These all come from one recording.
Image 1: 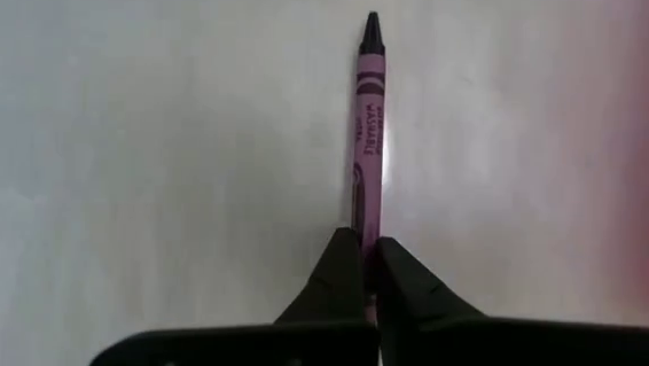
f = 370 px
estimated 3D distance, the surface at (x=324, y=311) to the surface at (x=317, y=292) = 0.7 cm
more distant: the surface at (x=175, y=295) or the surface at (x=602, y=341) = The surface at (x=175, y=295)
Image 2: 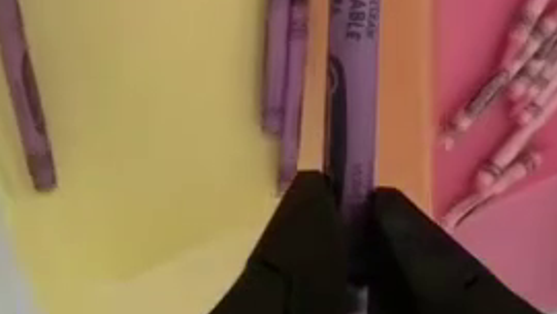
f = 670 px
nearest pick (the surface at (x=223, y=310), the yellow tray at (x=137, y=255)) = The surface at (x=223, y=310)
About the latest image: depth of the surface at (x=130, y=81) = 23.5 cm
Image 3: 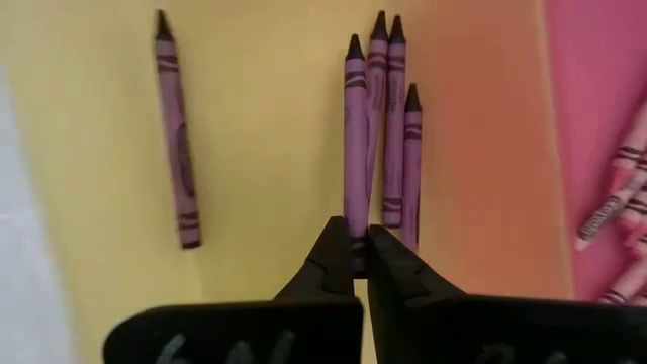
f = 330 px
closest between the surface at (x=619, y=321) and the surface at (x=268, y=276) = The surface at (x=619, y=321)
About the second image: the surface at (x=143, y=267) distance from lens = 26.5 cm
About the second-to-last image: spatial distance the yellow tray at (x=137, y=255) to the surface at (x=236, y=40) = 9.2 cm
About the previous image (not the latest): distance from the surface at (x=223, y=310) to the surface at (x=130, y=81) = 18.0 cm
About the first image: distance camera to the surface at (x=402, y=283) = 7.3 cm
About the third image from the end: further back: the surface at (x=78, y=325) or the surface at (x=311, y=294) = The surface at (x=78, y=325)
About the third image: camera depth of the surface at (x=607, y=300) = 16.8 cm
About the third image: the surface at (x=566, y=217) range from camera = 16.6 cm
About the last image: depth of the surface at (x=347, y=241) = 8.8 cm
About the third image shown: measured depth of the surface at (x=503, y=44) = 16.3 cm
